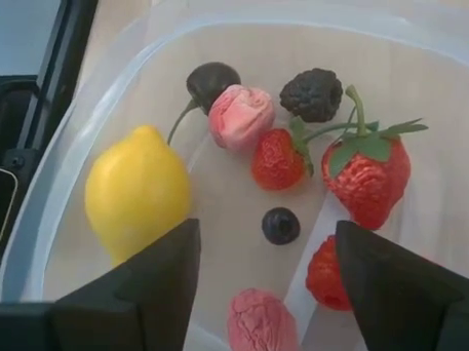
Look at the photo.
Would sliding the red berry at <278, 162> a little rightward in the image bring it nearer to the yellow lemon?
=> No.
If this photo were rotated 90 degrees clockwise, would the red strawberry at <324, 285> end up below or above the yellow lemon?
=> Below.
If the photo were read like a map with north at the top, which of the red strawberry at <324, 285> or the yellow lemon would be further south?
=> The red strawberry.
